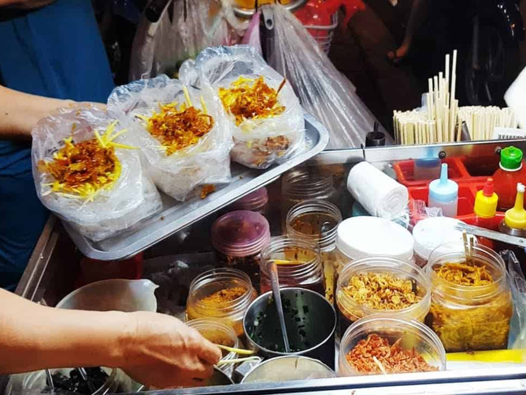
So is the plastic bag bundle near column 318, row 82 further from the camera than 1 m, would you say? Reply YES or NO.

YES

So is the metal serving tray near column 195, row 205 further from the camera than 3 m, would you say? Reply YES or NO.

NO

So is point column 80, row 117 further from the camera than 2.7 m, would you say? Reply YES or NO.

NO

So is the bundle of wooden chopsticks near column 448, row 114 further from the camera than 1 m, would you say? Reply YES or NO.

YES

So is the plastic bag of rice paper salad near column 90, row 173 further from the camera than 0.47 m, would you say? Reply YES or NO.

YES

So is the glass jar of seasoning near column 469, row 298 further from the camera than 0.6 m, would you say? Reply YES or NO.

YES

